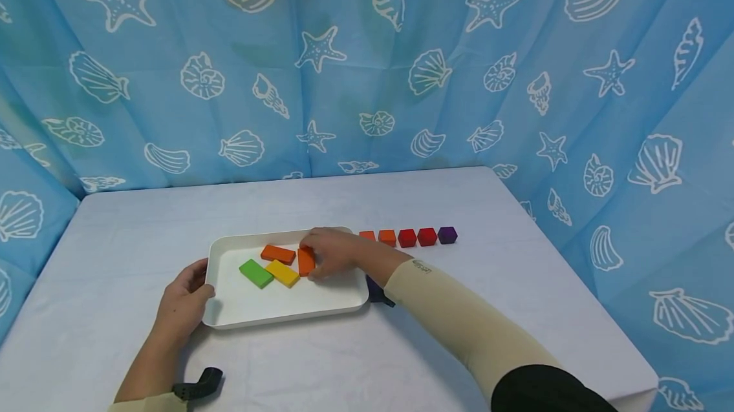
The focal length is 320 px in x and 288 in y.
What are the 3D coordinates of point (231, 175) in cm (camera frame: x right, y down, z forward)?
(-32.6, -8.1, 75.5)

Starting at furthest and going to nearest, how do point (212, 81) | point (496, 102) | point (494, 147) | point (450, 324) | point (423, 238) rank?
point (494, 147) > point (496, 102) > point (423, 238) > point (212, 81) > point (450, 324)

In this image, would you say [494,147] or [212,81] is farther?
[494,147]

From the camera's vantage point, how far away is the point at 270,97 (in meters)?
0.617

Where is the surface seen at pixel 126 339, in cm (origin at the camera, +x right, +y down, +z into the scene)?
(-36.8, 22.6, 48.0)

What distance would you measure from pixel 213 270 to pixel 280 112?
0.365 metres

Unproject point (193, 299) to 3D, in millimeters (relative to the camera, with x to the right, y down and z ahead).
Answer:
(-259, 154, 470)

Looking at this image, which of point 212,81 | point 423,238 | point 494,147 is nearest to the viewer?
point 212,81

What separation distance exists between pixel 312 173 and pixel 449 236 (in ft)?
1.197

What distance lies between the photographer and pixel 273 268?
589 mm

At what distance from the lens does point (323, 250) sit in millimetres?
557

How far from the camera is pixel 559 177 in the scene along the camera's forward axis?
2.554 ft

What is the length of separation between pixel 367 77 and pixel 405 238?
14.41 inches

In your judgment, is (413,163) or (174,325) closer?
(174,325)

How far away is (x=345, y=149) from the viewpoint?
2.508 ft

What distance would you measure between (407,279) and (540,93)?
1.965ft

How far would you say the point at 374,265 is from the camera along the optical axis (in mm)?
495

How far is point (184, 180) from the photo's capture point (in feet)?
2.377

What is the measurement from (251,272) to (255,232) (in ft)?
0.343

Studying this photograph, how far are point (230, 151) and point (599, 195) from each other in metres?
0.770

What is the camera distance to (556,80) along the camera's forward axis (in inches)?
28.32

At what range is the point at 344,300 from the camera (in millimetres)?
565
